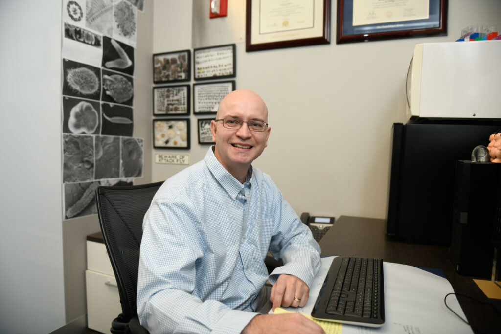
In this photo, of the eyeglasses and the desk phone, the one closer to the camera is the eyeglasses.
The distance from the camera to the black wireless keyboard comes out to 3 feet.
